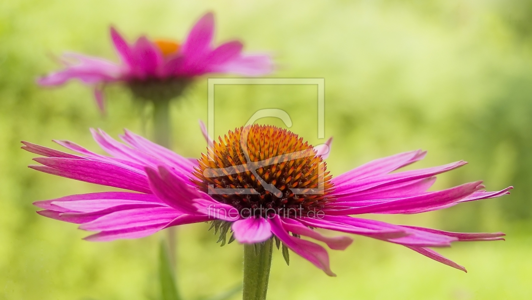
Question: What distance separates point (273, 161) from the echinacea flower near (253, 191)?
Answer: ~1.5 cm

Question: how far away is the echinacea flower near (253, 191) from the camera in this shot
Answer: ~15.7 cm

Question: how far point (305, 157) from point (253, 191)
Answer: ~2.4 cm

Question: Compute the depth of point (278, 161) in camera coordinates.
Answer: ~17.0 cm

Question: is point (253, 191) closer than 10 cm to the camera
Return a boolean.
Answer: false

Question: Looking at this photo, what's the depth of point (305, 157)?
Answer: ~17.6 cm

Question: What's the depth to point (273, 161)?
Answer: ~17.0 cm

